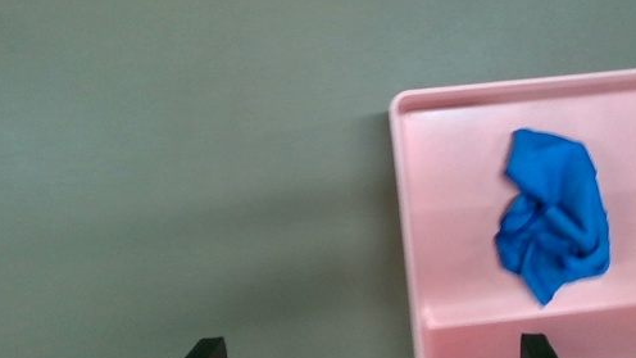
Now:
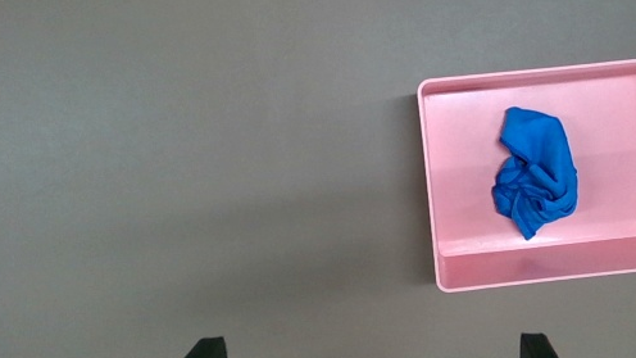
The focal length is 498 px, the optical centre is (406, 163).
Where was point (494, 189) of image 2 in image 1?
[497, 238]
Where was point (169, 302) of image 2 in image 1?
out of view
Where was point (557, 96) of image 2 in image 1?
[579, 114]
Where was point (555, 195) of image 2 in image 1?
[583, 249]
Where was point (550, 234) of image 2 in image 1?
[572, 297]
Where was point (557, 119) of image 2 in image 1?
[581, 146]
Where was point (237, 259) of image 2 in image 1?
[151, 334]
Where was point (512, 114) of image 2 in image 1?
[521, 139]
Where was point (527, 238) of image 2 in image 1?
[543, 303]
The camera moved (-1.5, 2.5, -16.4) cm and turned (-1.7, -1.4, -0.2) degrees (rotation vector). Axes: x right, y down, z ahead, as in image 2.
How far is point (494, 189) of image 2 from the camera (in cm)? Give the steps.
Same point in image 1: (497, 238)
Lens distortion: small
Without the rotation = (497, 238) rotated by (1.7, 1.4, 0.2) degrees = (509, 224)
Shift in y = 224 − 189 = 35 px
Pixels from centre = 224 − 163 = 61 px
Depth = (focal length × move down − pixels from centre × move ahead) / shift = (498 × 2.5 − 61 × (-16.4)) / 35 = (1245 − (-1000.4)) / 35 = 2245.4 / 35 = 64.2 cm
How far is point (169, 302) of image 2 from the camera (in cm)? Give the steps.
Same point in image 1: out of view, so can't triangulate
Depth by eye ≈ 66.2 cm
